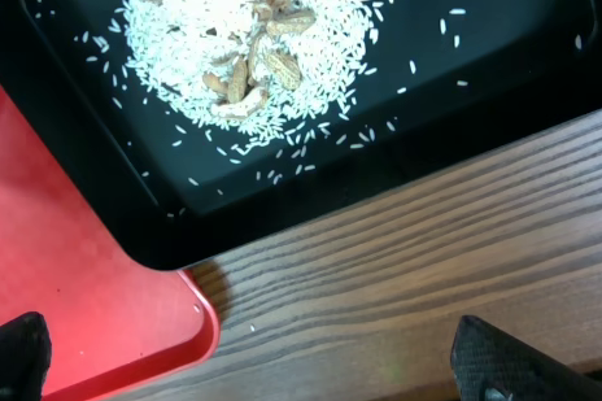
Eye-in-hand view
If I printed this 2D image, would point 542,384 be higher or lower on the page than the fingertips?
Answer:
Lower.
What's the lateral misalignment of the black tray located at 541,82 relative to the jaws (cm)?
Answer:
14.0 centimeters to the right.
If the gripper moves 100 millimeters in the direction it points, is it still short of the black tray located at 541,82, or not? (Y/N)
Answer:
Y.
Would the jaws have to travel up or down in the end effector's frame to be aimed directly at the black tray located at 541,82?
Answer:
Up.
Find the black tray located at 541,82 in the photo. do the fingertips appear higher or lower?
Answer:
Lower.
